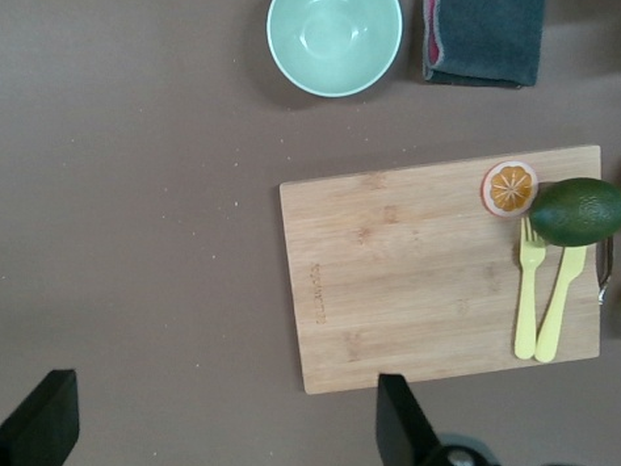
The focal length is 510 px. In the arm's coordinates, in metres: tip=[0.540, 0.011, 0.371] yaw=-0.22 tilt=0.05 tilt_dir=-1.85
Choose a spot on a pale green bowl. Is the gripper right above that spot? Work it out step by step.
Pale green bowl: pixel (334, 28)
Where the gripper would land: (253, 197)
Error right in the image ≈ 0.079 m
Error up in the image ≈ 0.167 m
Image right, in the arm's axes = (cos(yaw), sin(yaw)) = (cos(-0.22), sin(-0.22)) = (0.976, -0.218)
Image up, in the arm's axes = (-sin(yaw), cos(yaw)) = (0.218, 0.976)
Move = error right * image right + error up * image up = 0.079 * (0.976, -0.218) + 0.167 * (0.218, 0.976) = (0.114, 0.146) m
Goal = tip + move = (0.540, 0.011) + (0.114, 0.146) = (0.654, 0.157) m
Length of the move = sqrt(0.114^2 + 0.146^2) = 0.185 m
Lined up (within 0.02 m)? 0.185 >= 0.02, so no
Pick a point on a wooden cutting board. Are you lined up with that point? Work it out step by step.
Wooden cutting board: pixel (403, 269)
Where the gripper would land: (253, 197)
Error right in the image ≈ 0.157 m
Error up in the image ≈ -0.076 m
Image right, in the arm's axes = (cos(yaw), sin(yaw)) = (cos(-0.22), sin(-0.22)) = (0.976, -0.218)
Image up, in the arm's axes = (-sin(yaw), cos(yaw)) = (0.218, 0.976)
Move = error right * image right + error up * image up = 0.157 * (0.976, -0.218) + (-0.076) * (0.218, 0.976) = (0.137, -0.108) m
Goal = tip + move = (0.540, 0.011) + (0.137, -0.108) = (0.677, -0.097) m
Length of the move = sqrt(0.137^2 + (-0.108)^2) = 0.174 m
Lined up (within 0.02 m)? 0.174 >= 0.02, so no
